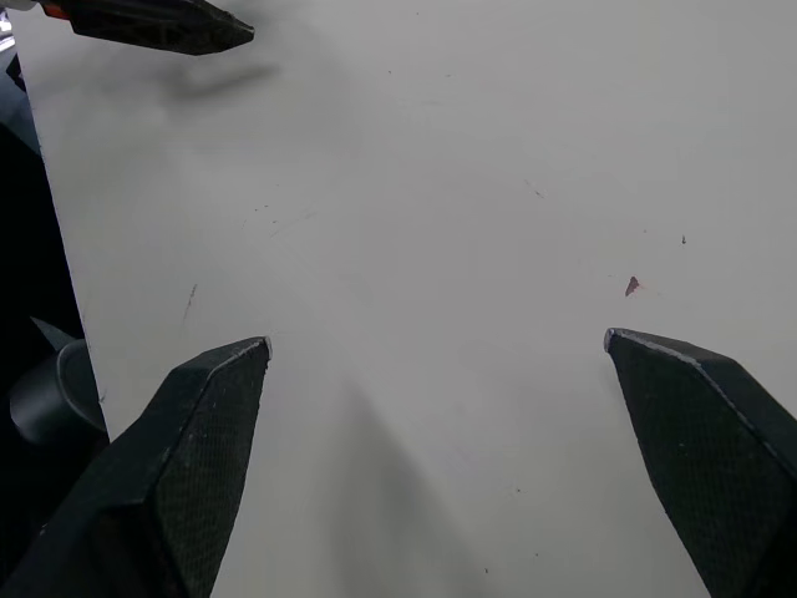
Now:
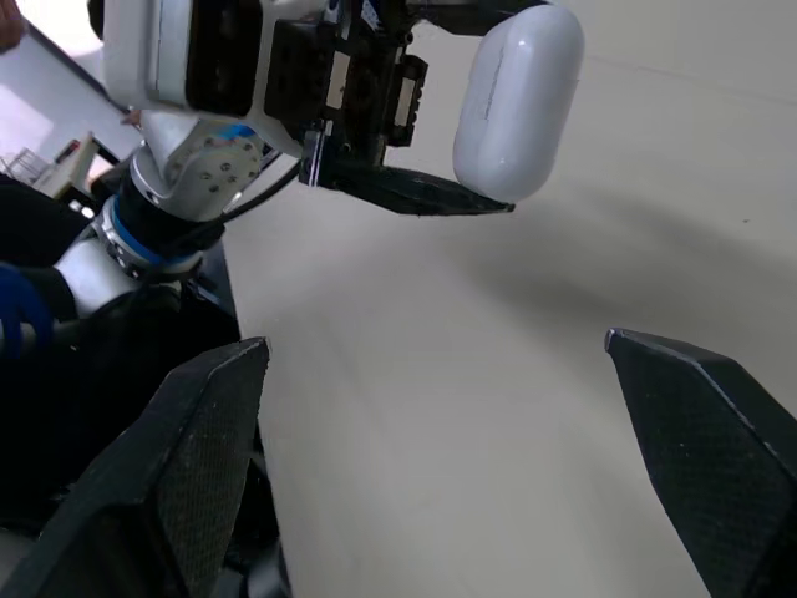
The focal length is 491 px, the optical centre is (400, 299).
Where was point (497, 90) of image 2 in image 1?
moved
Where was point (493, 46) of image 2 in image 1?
moved
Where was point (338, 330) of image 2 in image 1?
[234, 66]
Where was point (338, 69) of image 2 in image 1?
out of view
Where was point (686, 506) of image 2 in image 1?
on the gripper
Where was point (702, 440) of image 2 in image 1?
on the gripper
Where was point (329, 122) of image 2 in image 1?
out of view
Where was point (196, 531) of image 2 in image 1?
on the gripper
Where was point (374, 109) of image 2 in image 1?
out of view
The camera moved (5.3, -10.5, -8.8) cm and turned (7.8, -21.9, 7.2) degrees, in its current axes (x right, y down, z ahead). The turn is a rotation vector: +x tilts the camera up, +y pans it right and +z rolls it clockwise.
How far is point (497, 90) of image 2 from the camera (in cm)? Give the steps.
Match in image 1: it moved, so can't triangulate
Depth ≈ 12.0 cm
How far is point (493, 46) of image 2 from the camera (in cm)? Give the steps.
Match in image 1: it moved, so can't triangulate
Depth ≈ 12.2 cm
